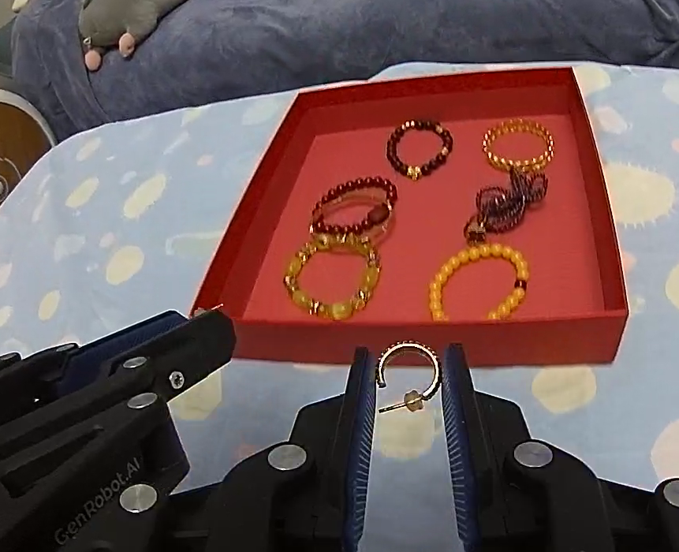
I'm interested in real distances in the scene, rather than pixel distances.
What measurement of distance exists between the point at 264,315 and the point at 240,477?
0.26m

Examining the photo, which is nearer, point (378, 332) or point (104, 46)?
point (378, 332)

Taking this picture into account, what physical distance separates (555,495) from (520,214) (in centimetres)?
26.8

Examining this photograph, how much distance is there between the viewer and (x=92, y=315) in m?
0.39

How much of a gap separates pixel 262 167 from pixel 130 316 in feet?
0.53

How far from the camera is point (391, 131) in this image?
0.42 m

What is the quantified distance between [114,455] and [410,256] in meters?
0.27

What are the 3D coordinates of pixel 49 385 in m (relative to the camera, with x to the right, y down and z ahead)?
(-0.090, 0.034, 0.129)

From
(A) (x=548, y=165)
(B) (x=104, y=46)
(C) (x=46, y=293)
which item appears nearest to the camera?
(A) (x=548, y=165)

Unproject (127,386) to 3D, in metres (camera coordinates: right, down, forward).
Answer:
(-0.050, 0.026, 0.105)

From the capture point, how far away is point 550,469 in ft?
0.23

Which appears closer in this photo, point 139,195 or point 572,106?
point 572,106

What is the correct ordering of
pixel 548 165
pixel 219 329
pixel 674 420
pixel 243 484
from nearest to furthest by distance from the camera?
pixel 243 484 → pixel 219 329 → pixel 674 420 → pixel 548 165

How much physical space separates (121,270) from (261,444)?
0.23 m

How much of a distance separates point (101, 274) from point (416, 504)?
0.35 meters

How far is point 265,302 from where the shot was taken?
0.34 metres

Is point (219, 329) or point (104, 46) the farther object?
point (104, 46)

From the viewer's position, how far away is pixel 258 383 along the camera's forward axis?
11.72 inches

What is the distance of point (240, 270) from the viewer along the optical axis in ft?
1.10

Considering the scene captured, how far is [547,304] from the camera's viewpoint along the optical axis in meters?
0.27

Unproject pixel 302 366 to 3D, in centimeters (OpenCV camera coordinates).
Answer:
(-2.3, 5.5, 29.6)

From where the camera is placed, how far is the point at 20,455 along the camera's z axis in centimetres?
7.2

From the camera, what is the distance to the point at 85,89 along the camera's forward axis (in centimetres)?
109.1
